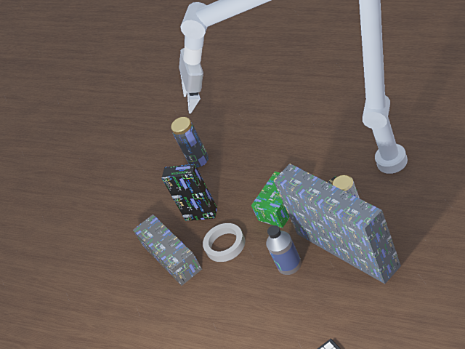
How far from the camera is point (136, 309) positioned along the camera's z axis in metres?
2.48

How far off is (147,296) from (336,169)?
0.59m

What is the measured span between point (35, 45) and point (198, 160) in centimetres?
100.4

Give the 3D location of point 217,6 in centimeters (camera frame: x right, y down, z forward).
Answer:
(-3.4, -38.7, 227.4)

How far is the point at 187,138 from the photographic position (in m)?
2.67

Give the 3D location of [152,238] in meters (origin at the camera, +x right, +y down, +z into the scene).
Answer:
(-0.205, 0.162, 2.528)

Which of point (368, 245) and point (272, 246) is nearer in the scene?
point (368, 245)

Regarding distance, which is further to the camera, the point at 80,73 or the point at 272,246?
the point at 80,73

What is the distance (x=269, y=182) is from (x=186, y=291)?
35.1cm

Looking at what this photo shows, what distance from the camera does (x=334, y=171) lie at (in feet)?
8.46

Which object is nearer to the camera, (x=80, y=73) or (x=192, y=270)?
(x=192, y=270)

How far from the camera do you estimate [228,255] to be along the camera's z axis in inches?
97.57

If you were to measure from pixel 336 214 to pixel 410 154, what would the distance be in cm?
42.1

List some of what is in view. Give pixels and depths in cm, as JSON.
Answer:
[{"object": "box", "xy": [189, 192], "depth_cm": 253.5}, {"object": "jar", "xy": [189, 142], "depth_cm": 267.8}]

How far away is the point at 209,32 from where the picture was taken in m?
3.16

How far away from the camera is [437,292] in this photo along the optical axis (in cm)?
222.7

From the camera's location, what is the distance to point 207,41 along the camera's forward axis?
312.9 centimetres

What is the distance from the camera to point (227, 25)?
3148 mm
